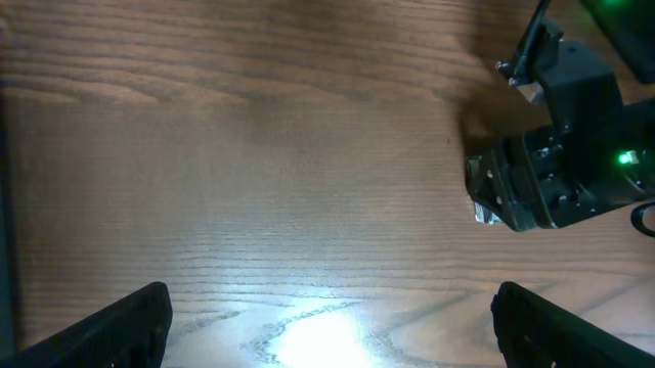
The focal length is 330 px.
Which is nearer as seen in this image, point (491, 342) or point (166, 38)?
point (166, 38)

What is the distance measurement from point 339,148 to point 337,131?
1.6cm

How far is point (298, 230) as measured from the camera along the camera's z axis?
11.63 inches

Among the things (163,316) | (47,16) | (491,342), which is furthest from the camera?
(491,342)

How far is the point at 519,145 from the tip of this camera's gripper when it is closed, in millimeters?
190

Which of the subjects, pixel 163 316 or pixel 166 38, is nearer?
pixel 163 316

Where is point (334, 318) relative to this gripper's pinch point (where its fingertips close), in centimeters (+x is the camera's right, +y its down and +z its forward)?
(0.4, 8.8, 20.7)

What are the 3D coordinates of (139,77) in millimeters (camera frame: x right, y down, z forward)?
(-159, -90, 274)

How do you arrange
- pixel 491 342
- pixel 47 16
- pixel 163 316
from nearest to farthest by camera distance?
pixel 163 316 < pixel 47 16 < pixel 491 342

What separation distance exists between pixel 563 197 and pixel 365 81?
17.8 cm

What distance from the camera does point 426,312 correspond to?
313 millimetres

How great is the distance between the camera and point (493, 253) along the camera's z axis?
320mm

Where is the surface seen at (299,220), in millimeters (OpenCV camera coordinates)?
(-28, 31, 295)

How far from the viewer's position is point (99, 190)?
0.897 ft

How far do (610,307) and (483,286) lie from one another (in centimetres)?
14.4

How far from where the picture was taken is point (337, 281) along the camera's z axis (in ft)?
0.989

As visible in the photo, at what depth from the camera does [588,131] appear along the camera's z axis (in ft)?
0.677

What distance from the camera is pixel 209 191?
285 millimetres

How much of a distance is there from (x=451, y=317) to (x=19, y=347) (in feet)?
1.224

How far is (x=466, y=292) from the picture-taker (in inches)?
12.51

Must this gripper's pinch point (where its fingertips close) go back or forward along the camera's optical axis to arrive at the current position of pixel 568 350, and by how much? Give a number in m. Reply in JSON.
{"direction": "back", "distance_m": 0.031}

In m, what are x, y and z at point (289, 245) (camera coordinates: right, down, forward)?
(-0.037, 0.054, 0.295)

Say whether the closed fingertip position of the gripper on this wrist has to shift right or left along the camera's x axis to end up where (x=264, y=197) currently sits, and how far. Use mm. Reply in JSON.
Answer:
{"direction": "left", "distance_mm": 57}

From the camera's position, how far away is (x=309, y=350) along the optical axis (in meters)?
0.301

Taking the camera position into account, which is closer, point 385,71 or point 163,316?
point 163,316

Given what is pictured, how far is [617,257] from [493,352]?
0.163 metres

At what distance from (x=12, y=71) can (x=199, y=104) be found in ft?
0.474
